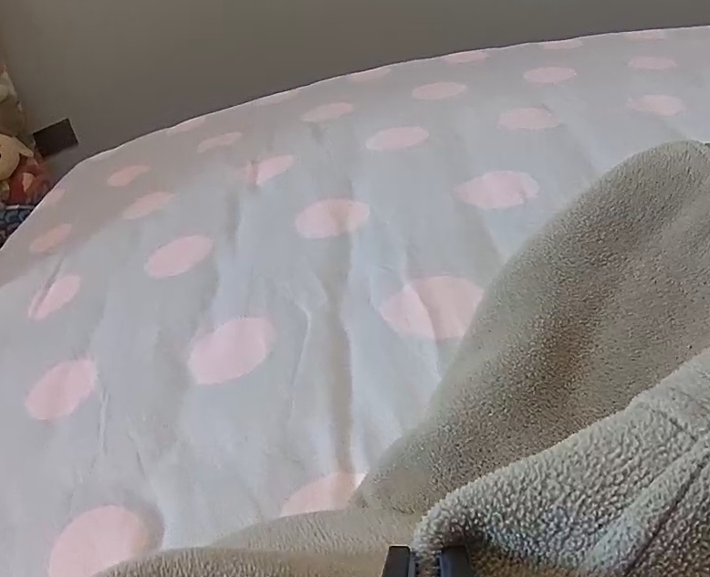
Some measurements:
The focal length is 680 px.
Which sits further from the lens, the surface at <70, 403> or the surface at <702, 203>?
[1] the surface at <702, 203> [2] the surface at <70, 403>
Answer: [2]
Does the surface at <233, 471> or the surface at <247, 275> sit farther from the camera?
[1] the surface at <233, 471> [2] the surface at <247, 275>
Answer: [2]
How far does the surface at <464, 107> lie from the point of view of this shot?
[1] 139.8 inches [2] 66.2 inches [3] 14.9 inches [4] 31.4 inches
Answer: [4]
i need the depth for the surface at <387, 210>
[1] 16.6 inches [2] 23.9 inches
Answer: [2]
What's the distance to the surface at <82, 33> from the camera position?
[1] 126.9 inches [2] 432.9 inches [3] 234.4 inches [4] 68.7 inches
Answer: [4]
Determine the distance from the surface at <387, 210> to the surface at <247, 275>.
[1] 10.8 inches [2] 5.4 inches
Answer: [2]
